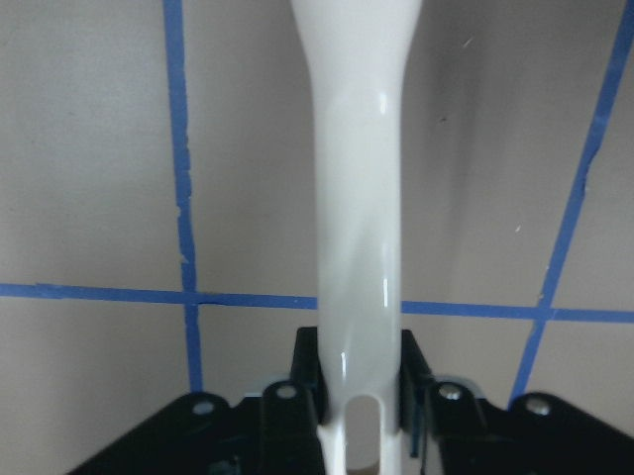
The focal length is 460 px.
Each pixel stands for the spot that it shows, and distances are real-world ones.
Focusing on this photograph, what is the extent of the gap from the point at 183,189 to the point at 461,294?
196 mm

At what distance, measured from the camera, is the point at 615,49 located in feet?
0.844

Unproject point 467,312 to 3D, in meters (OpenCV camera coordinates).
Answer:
(0.099, 0.053, 0.325)

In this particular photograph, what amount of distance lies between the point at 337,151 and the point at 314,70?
0.90 inches

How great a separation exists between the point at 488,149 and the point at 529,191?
39mm

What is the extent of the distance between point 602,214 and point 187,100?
0.266 metres

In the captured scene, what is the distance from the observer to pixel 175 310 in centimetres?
31.9

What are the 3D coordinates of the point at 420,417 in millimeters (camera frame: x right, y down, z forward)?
(24, 45, 116)

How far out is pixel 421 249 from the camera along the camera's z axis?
0.305 meters

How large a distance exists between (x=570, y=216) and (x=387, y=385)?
22.5cm

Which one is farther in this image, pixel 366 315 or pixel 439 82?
pixel 439 82

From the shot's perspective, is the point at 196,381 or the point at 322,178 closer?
the point at 322,178

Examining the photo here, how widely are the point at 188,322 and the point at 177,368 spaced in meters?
0.042

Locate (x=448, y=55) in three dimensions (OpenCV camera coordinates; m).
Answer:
(0.068, -0.101, 0.257)

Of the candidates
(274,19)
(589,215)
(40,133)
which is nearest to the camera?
(274,19)

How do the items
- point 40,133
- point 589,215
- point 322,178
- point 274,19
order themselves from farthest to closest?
point 589,215 > point 40,133 > point 274,19 > point 322,178

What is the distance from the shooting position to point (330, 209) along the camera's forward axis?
0.124 metres

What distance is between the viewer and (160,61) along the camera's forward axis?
25.5 centimetres

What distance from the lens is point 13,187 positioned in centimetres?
28.2

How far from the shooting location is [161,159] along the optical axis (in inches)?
10.89

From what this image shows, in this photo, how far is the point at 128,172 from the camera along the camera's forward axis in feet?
0.917

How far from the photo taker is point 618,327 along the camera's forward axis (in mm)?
334
